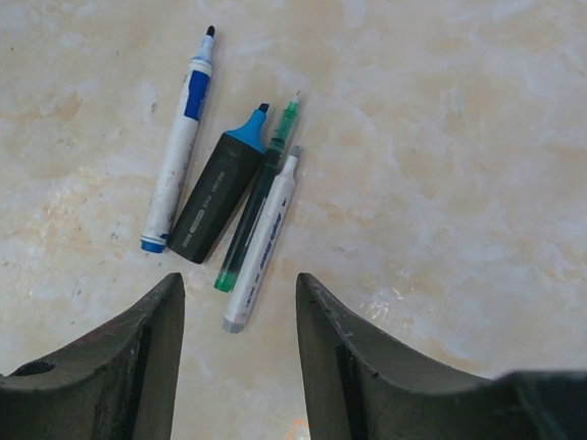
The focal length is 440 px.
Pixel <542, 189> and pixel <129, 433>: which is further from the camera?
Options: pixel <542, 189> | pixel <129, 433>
pixel <542, 189>
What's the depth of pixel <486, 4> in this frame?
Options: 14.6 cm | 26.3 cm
26.3 cm
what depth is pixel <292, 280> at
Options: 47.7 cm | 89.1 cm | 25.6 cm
25.6 cm
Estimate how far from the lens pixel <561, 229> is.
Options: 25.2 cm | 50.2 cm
25.2 cm
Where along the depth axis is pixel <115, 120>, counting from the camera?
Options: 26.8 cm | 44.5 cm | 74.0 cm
26.8 cm
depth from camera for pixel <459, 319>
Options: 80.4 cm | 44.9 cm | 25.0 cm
25.0 cm
